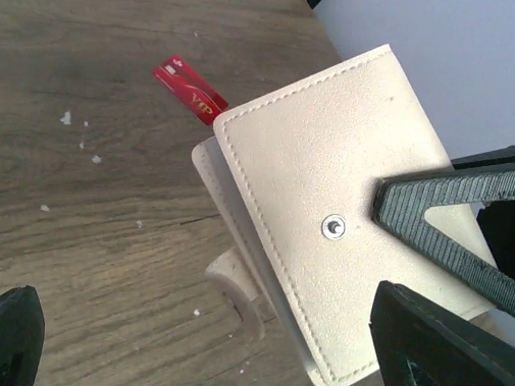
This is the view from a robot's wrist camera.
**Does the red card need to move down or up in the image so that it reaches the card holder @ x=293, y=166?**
Down.

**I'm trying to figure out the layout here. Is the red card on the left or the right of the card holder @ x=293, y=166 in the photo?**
Left.

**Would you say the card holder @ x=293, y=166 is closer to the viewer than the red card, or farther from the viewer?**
Closer.

